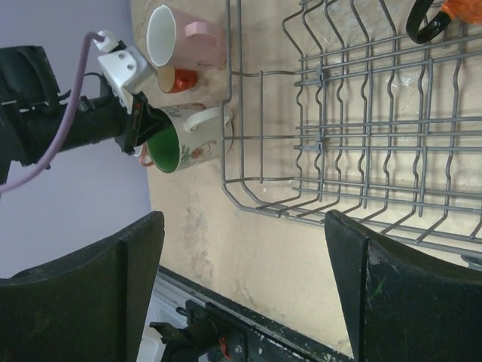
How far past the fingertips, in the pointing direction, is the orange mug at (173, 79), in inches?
15.4in

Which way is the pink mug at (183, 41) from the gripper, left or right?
left

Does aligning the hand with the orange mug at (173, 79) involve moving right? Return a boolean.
false

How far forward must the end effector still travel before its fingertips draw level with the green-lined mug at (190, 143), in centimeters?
23.9cm

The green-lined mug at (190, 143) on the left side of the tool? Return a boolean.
true

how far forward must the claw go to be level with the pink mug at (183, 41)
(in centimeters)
33.1cm

